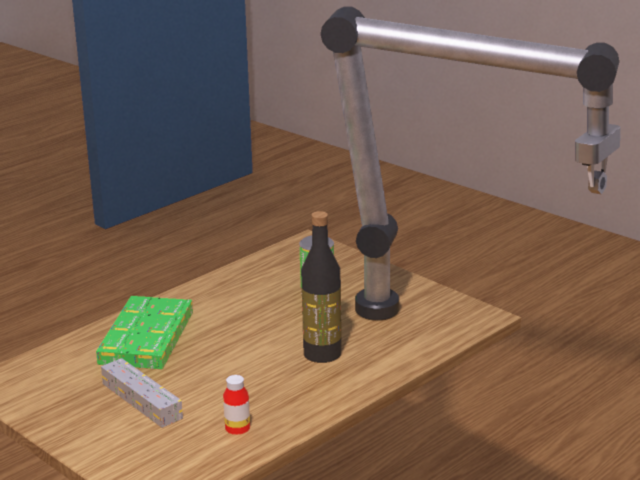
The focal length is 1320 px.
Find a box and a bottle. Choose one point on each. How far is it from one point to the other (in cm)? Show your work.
Box: pixel (142, 392), depth: about 241.3 cm
Bottle: pixel (236, 406), depth: about 232.8 cm
Gap across the image: about 17.8 cm
Depth gap = 241.3 - 232.8 = 8.5 cm
Total distance = sqrt(gap across the image^2 + depth gap^2) = sqrt(17.8^2 + 8.5^2) = 19.7 cm
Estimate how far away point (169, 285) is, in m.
4.641
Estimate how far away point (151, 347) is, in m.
2.577
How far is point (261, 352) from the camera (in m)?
2.614
